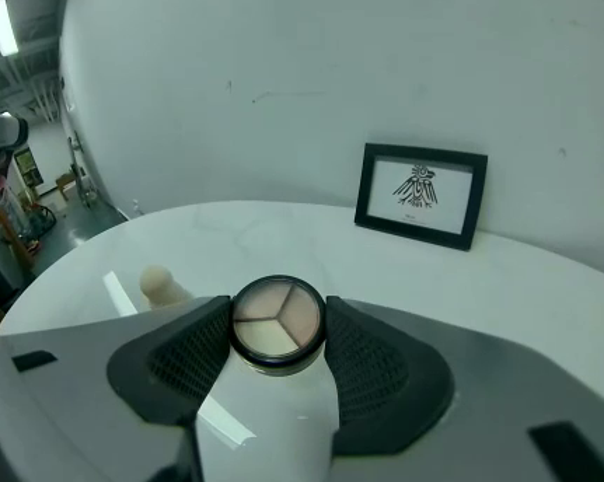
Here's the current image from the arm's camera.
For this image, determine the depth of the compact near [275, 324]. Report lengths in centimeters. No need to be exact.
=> roughly 11 centimetres
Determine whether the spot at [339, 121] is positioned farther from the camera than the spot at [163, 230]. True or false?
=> false
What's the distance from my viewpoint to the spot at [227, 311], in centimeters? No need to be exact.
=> roughly 10 centimetres
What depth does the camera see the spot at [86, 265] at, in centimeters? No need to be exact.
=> roughly 27 centimetres
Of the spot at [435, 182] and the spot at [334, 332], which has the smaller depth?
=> the spot at [334, 332]
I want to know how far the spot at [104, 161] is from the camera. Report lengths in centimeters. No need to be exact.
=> roughly 120 centimetres
